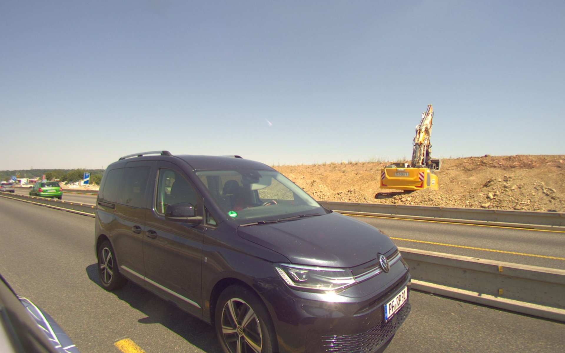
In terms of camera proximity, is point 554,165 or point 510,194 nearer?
point 510,194

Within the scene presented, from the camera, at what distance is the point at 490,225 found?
9057mm

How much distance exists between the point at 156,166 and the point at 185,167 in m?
0.43

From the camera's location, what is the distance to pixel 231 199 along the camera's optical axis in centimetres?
436

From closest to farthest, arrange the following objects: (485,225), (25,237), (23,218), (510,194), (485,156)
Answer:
(25,237) → (485,225) → (23,218) → (510,194) → (485,156)

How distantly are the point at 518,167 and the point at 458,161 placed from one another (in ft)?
19.6

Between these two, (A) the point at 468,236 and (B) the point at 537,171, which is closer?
(A) the point at 468,236

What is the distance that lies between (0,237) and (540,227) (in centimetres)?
1501

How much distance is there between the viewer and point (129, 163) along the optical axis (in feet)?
14.0

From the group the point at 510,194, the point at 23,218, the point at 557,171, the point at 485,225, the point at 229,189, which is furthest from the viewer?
the point at 557,171

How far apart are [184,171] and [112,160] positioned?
1.05 meters

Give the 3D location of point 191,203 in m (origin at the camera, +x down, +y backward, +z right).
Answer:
(0.47, -5.08, -1.50)

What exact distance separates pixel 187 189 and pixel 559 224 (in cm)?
989

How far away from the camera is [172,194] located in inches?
200

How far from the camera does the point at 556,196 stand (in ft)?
41.0

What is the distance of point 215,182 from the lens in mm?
4927

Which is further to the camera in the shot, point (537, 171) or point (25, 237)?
point (537, 171)

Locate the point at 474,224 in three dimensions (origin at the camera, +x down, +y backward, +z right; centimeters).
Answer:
(152, -938, 627)

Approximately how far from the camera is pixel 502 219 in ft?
29.4

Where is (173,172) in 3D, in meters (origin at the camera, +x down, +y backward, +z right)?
(-0.04, -4.41, -1.57)

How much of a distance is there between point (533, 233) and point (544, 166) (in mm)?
29886

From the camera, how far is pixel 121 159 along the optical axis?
4622 millimetres

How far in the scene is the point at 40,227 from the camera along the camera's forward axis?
994cm
